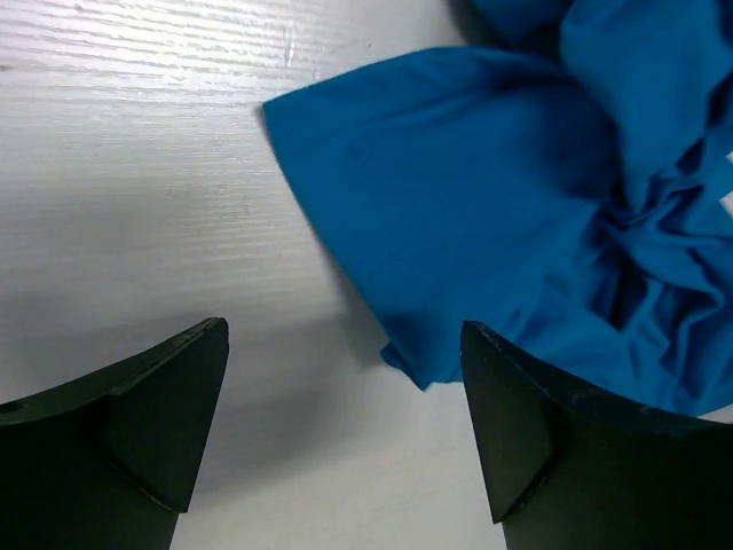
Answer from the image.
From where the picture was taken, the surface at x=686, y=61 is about 13.0 cm away.
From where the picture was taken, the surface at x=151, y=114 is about 13.9 cm away.
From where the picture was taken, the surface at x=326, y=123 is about 15.9 cm away.
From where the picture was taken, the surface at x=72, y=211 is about 13.7 cm away.
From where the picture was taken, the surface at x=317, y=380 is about 19.3 cm away.
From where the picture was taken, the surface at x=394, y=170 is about 16.7 cm away.
